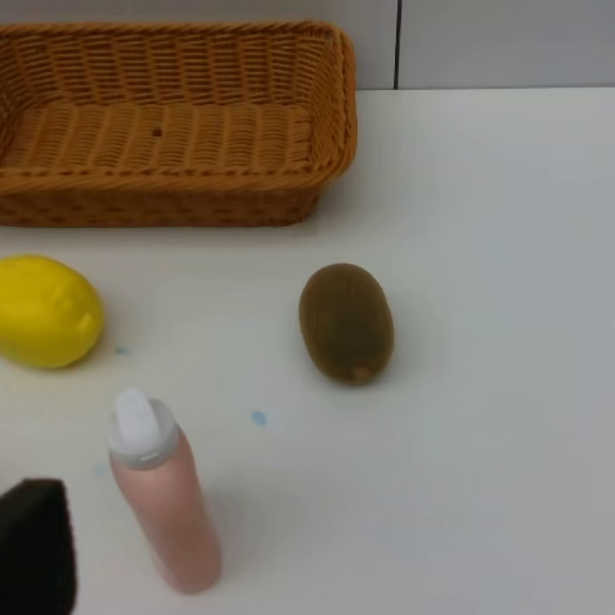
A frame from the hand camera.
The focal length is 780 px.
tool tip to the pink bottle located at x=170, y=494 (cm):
21.1
